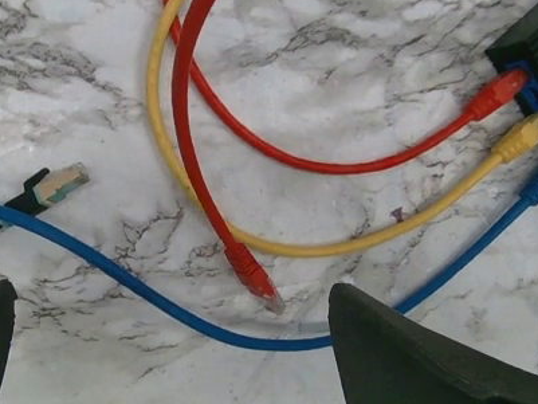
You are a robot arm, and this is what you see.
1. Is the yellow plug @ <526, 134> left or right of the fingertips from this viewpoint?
right
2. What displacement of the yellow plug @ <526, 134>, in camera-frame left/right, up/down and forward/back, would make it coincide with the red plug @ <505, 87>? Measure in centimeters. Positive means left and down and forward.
[+1.5, -2.4, -0.6]
